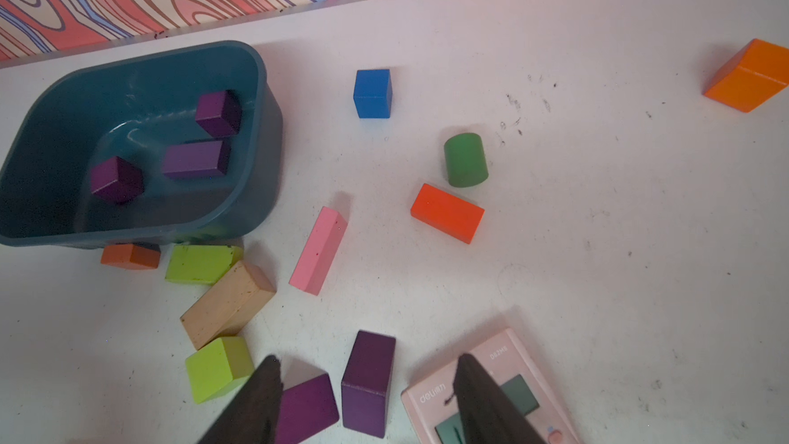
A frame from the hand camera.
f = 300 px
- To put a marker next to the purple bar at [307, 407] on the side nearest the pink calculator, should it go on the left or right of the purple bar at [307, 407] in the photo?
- Right.
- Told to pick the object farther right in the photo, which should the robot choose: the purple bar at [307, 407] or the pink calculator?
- The pink calculator.
